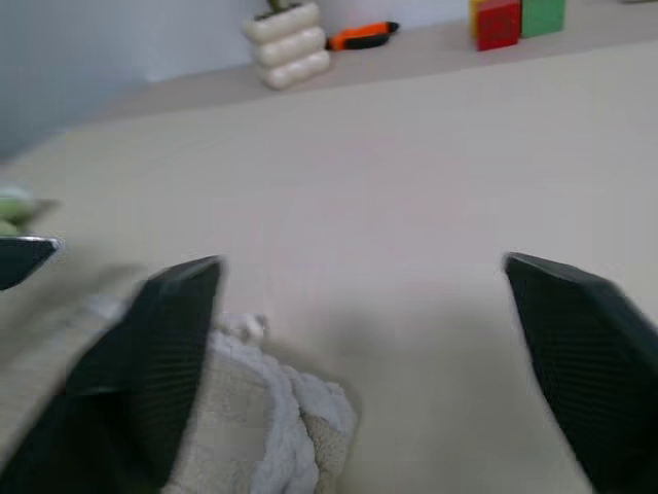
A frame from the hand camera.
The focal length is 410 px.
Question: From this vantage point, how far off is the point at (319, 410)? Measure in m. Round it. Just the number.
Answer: 0.15

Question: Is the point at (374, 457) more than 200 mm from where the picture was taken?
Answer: No

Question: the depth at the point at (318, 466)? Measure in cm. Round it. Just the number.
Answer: 13

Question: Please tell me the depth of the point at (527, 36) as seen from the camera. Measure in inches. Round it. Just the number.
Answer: 16

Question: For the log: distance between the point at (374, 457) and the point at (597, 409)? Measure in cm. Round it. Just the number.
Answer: 8

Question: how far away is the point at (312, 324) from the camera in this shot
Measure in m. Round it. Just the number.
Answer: 0.18

